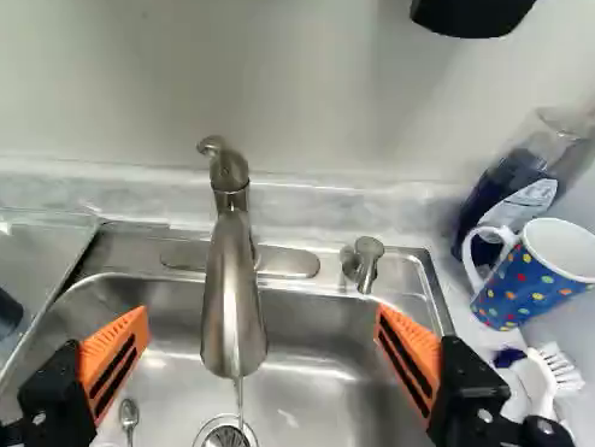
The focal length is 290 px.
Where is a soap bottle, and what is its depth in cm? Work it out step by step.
Location: (518, 192)
Endpoints: (495, 162), (549, 208)
Apparent size = √((549 − 495)² + (208 − 162)²) = 71 px
Real size ≈ 8.1 cm
Distance = focal length × real size / apparent size = 290 × 8.1 / 71 = 33.1 cm
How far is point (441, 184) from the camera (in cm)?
44.2
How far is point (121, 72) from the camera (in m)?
0.368
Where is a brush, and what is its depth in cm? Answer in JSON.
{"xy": [559, 370], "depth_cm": 30.9}
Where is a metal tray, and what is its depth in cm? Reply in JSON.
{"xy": [43, 229], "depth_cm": 51.7}
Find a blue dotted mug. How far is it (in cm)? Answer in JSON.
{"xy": [541, 277], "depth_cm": 29.9}
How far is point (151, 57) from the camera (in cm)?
35.0
